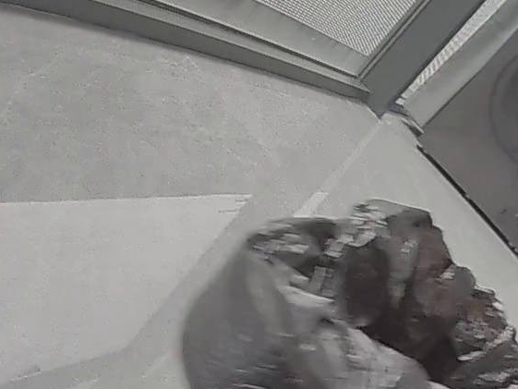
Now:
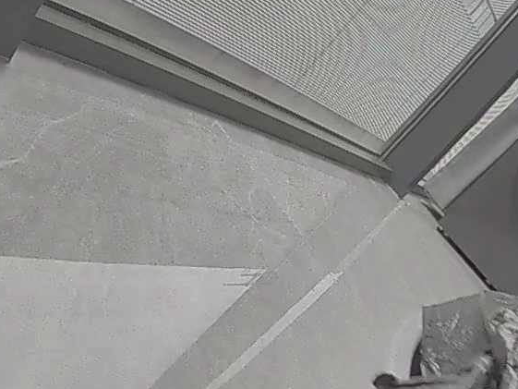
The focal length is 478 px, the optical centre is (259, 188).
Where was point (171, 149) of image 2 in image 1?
[143, 89]
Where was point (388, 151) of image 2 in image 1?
[365, 72]
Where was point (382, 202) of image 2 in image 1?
[360, 123]
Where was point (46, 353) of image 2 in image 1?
[40, 287]
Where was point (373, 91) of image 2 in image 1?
[353, 9]
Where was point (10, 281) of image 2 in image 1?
[3, 228]
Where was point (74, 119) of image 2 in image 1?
[48, 71]
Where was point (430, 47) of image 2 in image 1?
out of view
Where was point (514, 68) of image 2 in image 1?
out of view
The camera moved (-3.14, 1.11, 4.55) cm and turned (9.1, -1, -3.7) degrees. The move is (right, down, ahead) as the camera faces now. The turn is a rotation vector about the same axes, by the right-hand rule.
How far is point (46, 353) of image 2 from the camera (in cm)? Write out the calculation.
Same point in image 1: (40, 287)
Lens distortion: too large to triangulate
Estimated depth ≈ 33.6 cm
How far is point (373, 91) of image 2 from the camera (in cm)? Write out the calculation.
Same point in image 1: (353, 9)
Lens distortion: too large to triangulate
Estimated depth ≈ 145.6 cm
